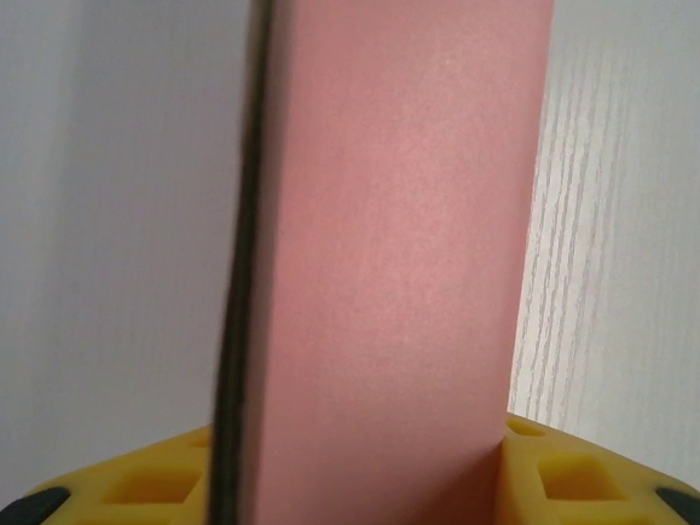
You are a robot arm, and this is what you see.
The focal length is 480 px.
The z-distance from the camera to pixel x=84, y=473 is three inches.
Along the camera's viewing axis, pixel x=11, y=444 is seven inches out.
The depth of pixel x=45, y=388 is seven inches.
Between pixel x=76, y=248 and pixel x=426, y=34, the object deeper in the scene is pixel x=76, y=248.
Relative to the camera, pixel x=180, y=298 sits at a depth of seven inches.
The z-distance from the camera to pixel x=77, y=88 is seven inches.
